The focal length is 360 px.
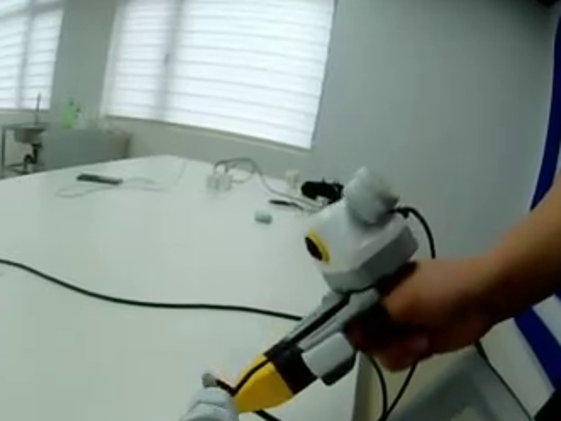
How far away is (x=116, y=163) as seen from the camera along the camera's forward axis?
1.607 metres

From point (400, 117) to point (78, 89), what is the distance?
2698mm

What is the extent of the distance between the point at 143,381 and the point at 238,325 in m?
0.189

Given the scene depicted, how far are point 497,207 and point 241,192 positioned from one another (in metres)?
1.712

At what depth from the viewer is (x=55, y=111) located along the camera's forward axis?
2907mm

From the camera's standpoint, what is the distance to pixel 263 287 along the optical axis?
0.657 m

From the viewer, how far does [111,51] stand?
264.9cm

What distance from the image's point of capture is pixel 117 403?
29.9 cm

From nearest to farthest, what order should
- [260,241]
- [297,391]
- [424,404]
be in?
[297,391] → [424,404] → [260,241]

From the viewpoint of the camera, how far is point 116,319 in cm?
43.9

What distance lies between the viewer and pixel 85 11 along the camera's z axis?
2664 mm

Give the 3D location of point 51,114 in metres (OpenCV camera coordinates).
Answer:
(-2.163, -1.038, 2.928)

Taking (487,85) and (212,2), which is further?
(212,2)

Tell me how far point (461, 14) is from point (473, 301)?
247.9 cm

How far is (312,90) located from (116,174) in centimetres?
149.7

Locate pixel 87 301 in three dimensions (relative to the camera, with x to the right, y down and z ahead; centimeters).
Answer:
(-28.2, 12.9, 46.0)

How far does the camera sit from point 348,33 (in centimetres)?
217.5

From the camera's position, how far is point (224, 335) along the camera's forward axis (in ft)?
1.567

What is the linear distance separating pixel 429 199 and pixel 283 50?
1379mm

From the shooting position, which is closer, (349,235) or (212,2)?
(349,235)

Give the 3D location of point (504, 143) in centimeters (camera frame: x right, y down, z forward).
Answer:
(147.8, -48.5, 199.8)

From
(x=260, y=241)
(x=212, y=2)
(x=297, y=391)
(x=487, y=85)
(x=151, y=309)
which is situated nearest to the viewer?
(x=297, y=391)

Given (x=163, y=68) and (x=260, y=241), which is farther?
(x=163, y=68)
